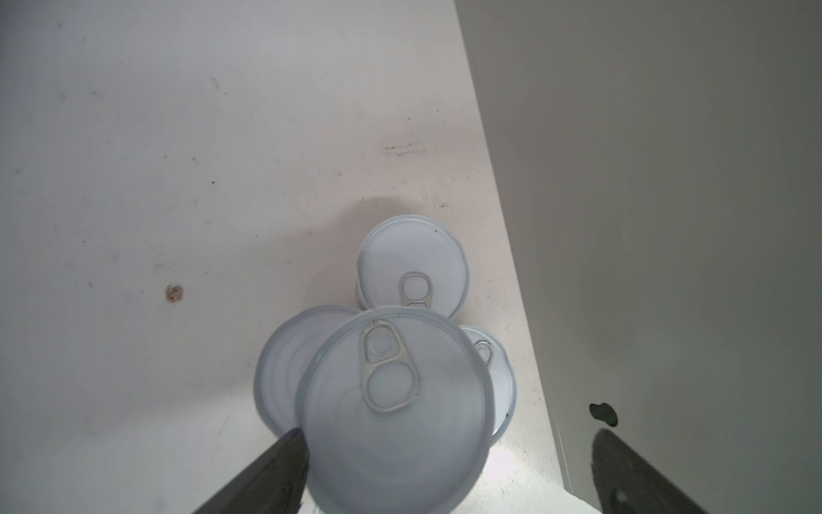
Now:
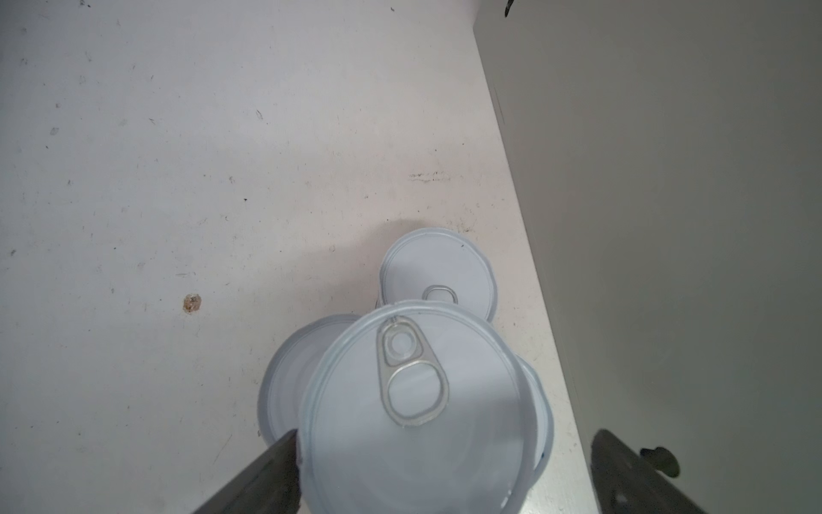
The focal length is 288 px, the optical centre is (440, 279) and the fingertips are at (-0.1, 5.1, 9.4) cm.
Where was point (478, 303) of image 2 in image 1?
[451, 287]
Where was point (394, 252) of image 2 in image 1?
[371, 240]
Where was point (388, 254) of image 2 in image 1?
[365, 242]
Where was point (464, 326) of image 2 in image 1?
[436, 327]
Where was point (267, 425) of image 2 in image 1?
[264, 408]
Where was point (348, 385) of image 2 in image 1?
[334, 379]
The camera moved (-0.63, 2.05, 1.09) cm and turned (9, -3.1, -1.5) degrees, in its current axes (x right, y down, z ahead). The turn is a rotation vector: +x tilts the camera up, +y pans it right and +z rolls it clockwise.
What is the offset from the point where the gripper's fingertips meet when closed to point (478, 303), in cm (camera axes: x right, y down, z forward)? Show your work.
In image 1: (451, 287)
Lens distortion: small
Corrected for the turn = (451, 287) rotated by (-9, 3.1, 1.5) degrees = (466, 333)
Shift in y = 333 - 303 = 30 px
Pixels from centre = 333 - 279 = 54 px
Depth = (focal length * move down - pixels from centre * move ahead) / shift = (288 * 2.05 - 54 * 1.09) / 30 = (590.4 - 58.86) / 30 = 531.54 / 30 = 17.7 cm
Right of the camera ~ 2.3 cm
Down from the camera ~ 1.3 cm
Offset = (right, down, depth) - fingertips = (2.3, 1.3, 17.7) - (-0.1, 5.1, 9.4) = (2.4, -3.8, 8.3) cm
Between the fingers? no
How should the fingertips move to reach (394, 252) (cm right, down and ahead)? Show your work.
In image 1: (371, 240)
Lens distortion: small
Corrected for the turn = (371, 240) rotated by (-9, 3.1, 1.5) degrees = (388, 284)
Shift in y = 284 - 252 = 32 px
Pixels from centre = 284 - 279 = 5 px
Depth = (focal length * move down - pixels from centre * move ahead) / shift = (288 * 2.05 - 5 * 1.09) / 32 = (590.4 - 5.45) / 32 = 584.95 / 32 = 18.3 cm
Right of the camera = (x - centre x) * depth / focal length = (394 - 440) * 18.3 / 288 = -2.9 cm
Down from the camera = (y - centre y) * depth / focal length = (252 - 279) * 18.3 / 288 = -1.7 cm
Offset = (right, down, depth) - fingertips = (-2.9, -1.7, 18.3) - (-0.1, 5.1, 9.4) = (-2.8, -6.8, 8.9) cm
Between the fingers? no
